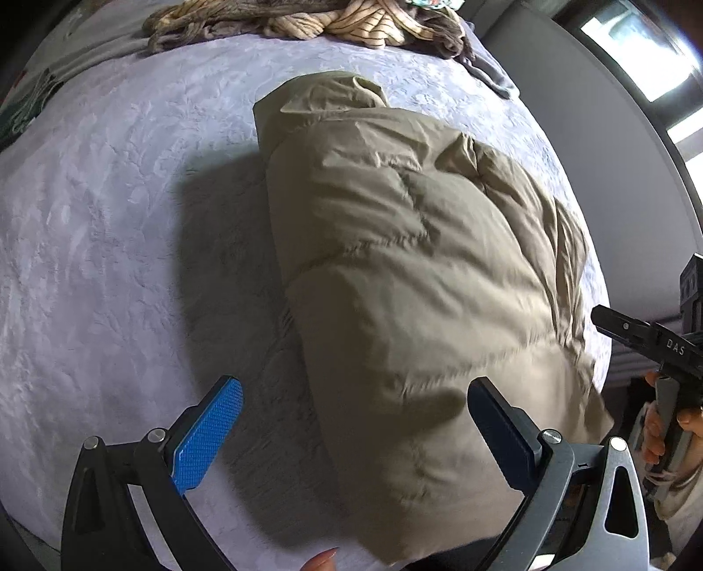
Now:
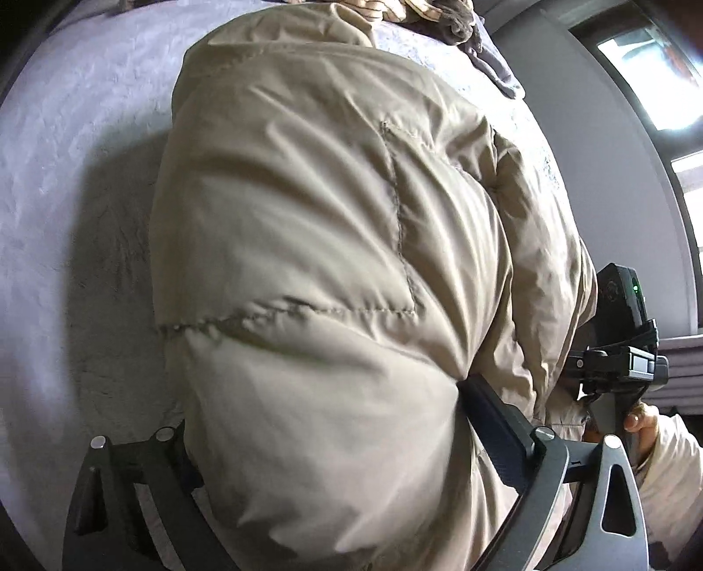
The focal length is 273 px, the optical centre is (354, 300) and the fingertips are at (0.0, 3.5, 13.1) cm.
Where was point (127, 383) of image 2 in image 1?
[235, 331]
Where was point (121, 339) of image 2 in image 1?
[230, 301]
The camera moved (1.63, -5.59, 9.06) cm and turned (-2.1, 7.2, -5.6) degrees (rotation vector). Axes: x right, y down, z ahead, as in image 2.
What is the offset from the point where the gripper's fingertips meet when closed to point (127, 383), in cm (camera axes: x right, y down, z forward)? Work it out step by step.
Same point in image 1: (235, 331)
Lens distortion: too large to triangulate
Estimated depth: about 12.6 cm
Right of the camera: about -15.0 cm
Down from the camera: about 5.5 cm
Offset = (right, down, depth) - fingertips = (-15.0, 5.5, 12.6) - (0.0, 3.5, 13.1) = (-15.0, 2.0, -0.5) cm
If I closed now, would that point be between the fingertips? no
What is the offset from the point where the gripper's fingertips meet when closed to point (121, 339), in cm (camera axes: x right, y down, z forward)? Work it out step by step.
Same point in image 1: (230, 301)
Lens distortion: too large to triangulate
Estimated depth: about 12.7 cm
Right of the camera: about -15.1 cm
Down from the camera: about 2.6 cm
Offset = (right, down, depth) - fingertips = (-15.1, 2.6, 12.7) - (0.0, 3.5, 13.1) = (-15.1, -0.9, -0.4) cm
If I closed now, would that point be between the fingertips? no
